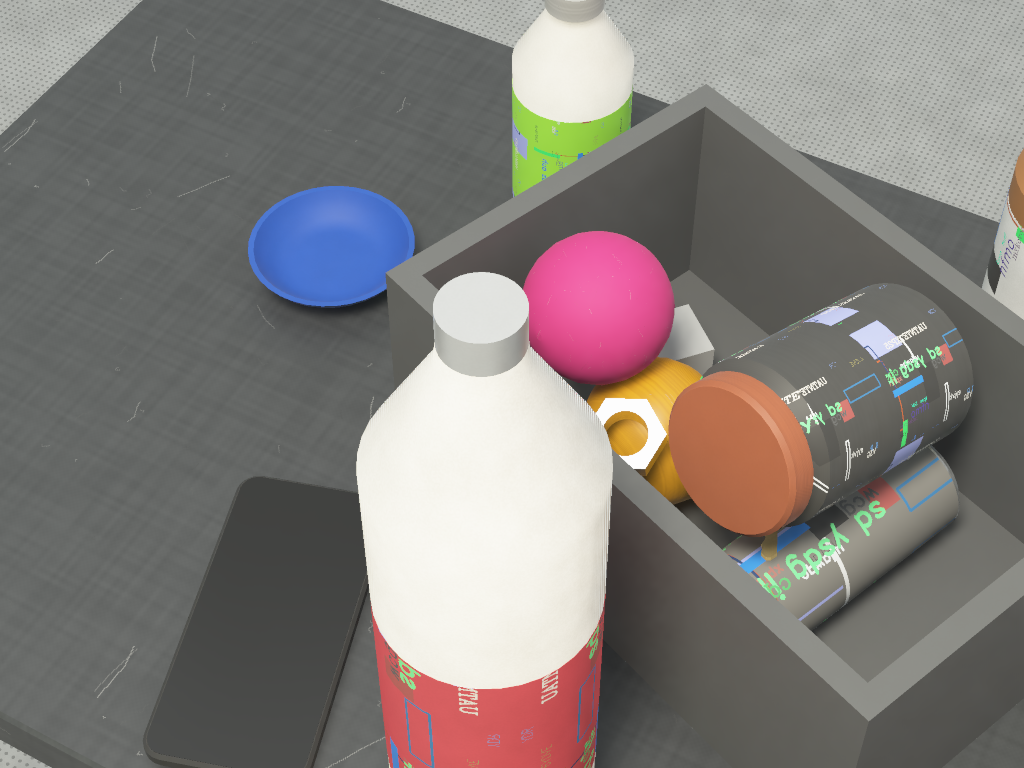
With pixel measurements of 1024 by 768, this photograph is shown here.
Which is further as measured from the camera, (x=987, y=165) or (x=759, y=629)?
(x=987, y=165)

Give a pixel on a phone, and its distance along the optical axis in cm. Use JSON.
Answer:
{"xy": [265, 632], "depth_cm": 87.0}

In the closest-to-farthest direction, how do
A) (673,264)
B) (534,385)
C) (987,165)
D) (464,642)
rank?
1. (534,385)
2. (464,642)
3. (673,264)
4. (987,165)

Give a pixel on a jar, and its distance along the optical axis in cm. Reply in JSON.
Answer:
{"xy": [820, 409], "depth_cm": 77.9}

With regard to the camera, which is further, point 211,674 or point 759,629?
point 211,674

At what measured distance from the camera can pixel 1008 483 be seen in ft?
2.923

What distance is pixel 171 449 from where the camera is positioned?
94.8 centimetres

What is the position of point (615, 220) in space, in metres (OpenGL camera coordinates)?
(0.051, 0.081, -0.941)

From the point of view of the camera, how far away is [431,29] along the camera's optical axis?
3.785 feet

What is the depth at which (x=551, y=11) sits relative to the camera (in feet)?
3.062

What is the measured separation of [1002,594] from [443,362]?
278mm

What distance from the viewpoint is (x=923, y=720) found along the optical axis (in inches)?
30.07

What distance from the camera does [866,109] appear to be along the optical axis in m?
2.378

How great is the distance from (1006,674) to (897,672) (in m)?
0.104

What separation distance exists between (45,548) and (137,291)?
0.169 metres

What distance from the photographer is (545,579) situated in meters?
0.637

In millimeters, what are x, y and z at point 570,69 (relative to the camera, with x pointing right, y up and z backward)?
(29, 156, -943)

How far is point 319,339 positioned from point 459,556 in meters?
0.390

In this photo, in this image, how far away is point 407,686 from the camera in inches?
27.66
